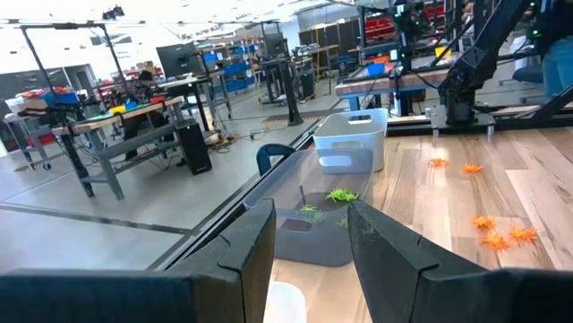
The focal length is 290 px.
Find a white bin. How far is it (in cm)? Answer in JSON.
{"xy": [351, 126], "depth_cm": 71.1}
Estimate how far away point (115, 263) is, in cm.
202.1
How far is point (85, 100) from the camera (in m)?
3.116
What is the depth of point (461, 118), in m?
0.658
